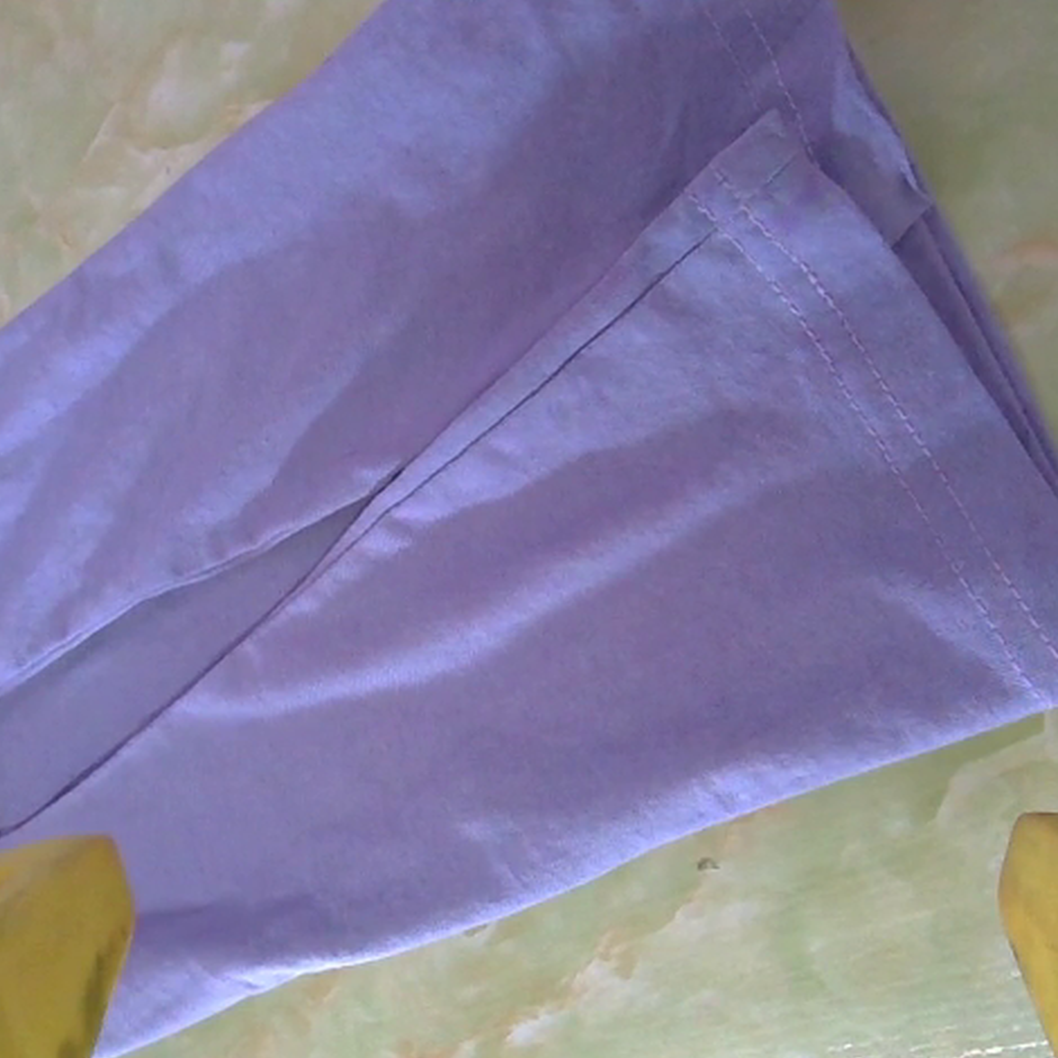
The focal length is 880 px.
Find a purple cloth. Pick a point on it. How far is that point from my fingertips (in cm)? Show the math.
Where the fingertips would meet: at (563, 869), depth ≈ 9.3 cm
Purple cloth: at (532, 478), depth ≈ 20.4 cm
Forward = object depth - fingertip depth = 20.4 - 9.3 = 11.1 cm
Right of the fingertips ≈ -0.5 cm
Down from the fingertips ≈ -4.7 cm
Distance = sqrt(forward^2 + right^2 + down^2) = sqrt(11.1^2 + (-0.5)^2 + (-4.7)^2) = 12.1 cm
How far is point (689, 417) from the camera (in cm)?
18.9
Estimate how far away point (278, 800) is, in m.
0.234
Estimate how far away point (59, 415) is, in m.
0.269
